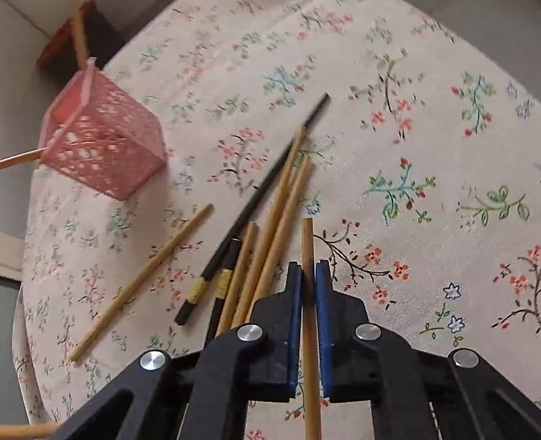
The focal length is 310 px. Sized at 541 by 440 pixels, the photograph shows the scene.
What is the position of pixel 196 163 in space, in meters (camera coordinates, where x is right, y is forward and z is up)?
(-0.063, 0.255, 0.046)

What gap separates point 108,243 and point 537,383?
359 mm

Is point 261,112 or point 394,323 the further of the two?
point 261,112

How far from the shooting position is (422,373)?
0.06m

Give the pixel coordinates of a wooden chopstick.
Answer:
(312, 368)

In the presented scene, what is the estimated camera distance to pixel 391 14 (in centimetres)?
21.4

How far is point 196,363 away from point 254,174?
0.545ft

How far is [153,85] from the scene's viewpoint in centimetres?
32.2

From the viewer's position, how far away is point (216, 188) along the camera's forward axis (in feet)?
0.78

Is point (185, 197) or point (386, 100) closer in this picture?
point (386, 100)

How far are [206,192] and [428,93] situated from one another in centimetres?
18.1

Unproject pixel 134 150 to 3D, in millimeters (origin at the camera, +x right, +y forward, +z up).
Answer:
(-117, 244, 57)

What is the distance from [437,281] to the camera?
15.2 cm

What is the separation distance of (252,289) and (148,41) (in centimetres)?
36.0

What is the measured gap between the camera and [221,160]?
0.797ft

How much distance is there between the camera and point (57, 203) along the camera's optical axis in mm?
365

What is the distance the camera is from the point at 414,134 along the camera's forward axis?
7.08 inches
